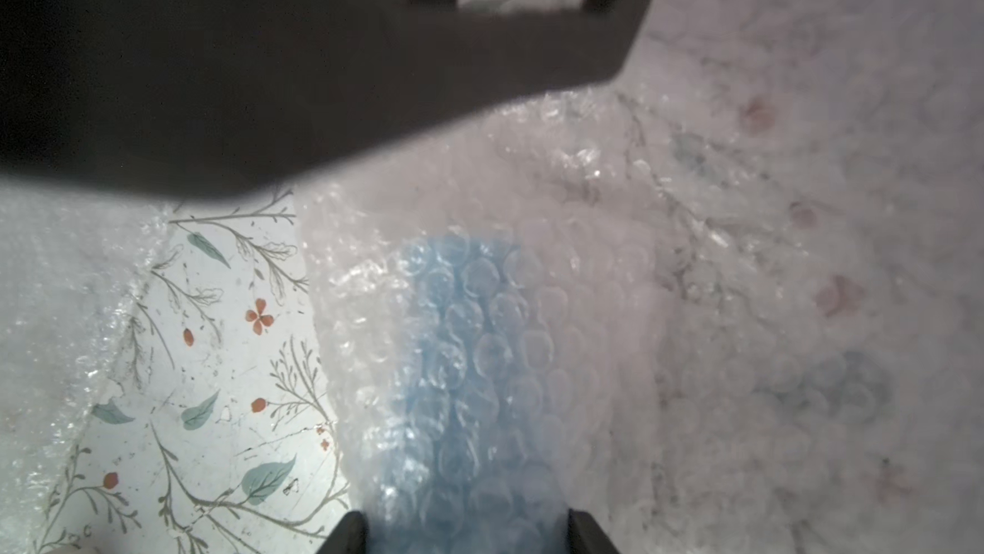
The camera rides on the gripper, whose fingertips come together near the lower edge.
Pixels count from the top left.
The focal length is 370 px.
Prompt: Gripper needs to face the bubble wrap at pixel column 42, row 254. What's the shift across and up/down (m)? Answer in JSON. Count left and up as positive.
Response: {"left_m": 0.236, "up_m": 0.028}

Prompt: how much further does the gripper need to advance to be level with the bubble wrap at pixel column 42, row 254
Use m. Answer in JSON.
Response: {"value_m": 0.135}

